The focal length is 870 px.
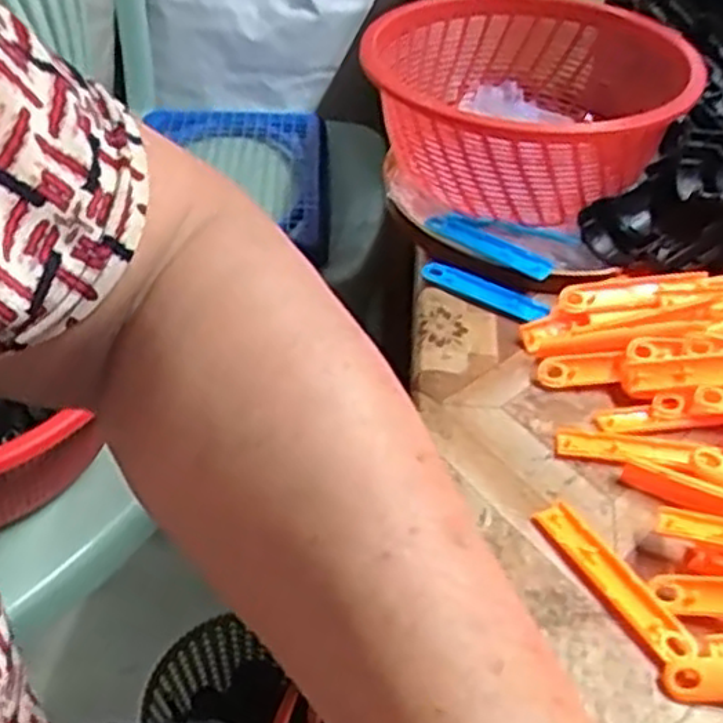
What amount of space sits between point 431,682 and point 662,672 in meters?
0.154

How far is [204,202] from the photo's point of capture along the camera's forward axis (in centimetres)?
28.7

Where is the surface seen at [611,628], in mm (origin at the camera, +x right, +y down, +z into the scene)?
(90, 95, 313)

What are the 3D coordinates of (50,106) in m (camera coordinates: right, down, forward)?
(-0.084, -0.068, 0.234)

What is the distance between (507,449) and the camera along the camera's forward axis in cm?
37.5

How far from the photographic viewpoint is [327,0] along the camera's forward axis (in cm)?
111.9

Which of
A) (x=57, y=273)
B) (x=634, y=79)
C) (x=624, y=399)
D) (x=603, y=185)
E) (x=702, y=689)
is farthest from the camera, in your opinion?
(x=634, y=79)

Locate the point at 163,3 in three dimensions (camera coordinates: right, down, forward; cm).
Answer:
(-25.9, -46.9, 113.6)

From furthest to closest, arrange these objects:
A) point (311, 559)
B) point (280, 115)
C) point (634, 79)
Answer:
point (280, 115)
point (634, 79)
point (311, 559)

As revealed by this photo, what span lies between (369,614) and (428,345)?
238 mm

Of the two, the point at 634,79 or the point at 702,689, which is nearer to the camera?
the point at 702,689

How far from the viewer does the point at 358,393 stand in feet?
0.768

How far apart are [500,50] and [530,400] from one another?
29.1cm

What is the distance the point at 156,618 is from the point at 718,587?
98.6 cm

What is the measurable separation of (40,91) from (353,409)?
11.9 centimetres

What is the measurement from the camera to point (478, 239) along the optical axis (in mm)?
458

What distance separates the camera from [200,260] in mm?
270

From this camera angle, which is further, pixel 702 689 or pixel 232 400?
pixel 702 689

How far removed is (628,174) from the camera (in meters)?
0.461

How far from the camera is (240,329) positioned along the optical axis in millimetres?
249

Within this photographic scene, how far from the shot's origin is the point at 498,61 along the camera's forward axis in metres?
0.593

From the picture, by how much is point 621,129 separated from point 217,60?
84.8cm

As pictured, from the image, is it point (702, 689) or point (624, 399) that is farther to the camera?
point (624, 399)
